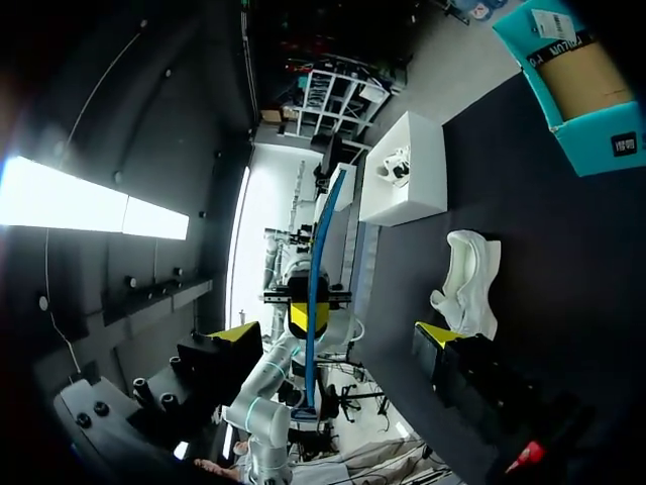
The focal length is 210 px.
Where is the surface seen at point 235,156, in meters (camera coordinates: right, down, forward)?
(-2.493, -2.248, 4.374)

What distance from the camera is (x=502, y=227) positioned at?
13.81 inches

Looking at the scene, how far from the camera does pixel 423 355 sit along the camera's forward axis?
0.090 m

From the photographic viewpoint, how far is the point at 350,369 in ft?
7.382

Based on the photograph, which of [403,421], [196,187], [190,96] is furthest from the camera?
[196,187]

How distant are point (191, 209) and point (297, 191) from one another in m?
2.309

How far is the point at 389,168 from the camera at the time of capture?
0.737 meters

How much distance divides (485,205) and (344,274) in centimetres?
117.4

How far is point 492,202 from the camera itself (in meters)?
0.381

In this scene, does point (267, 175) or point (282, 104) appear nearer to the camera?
point (282, 104)

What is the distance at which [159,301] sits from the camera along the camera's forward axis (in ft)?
6.992

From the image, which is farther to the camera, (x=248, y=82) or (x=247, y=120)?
(x=247, y=120)

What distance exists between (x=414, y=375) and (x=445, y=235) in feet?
1.437

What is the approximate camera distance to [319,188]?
3897 millimetres

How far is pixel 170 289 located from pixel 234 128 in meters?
3.828

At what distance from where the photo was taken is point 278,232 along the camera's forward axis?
67.34 inches

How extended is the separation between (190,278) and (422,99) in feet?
17.417

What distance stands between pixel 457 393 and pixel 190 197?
4.658 metres

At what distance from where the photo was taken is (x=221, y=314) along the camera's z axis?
4453 millimetres

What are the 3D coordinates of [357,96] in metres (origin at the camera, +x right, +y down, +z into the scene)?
(0.386, -3.005, 3.400)

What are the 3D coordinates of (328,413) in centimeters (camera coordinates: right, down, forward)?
(-14.4, 243.4, 243.5)

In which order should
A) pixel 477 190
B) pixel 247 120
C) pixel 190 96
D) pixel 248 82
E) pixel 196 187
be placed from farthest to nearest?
1. pixel 247 120
2. pixel 196 187
3. pixel 248 82
4. pixel 190 96
5. pixel 477 190

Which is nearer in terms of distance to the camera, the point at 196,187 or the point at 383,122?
the point at 383,122
